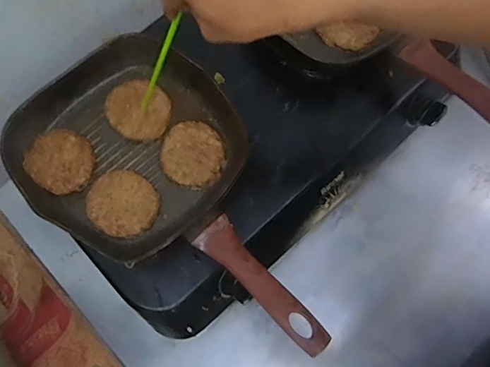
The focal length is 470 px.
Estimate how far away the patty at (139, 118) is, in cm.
57.8
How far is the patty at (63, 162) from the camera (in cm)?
55.3
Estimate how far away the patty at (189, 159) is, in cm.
56.1
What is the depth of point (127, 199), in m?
0.535
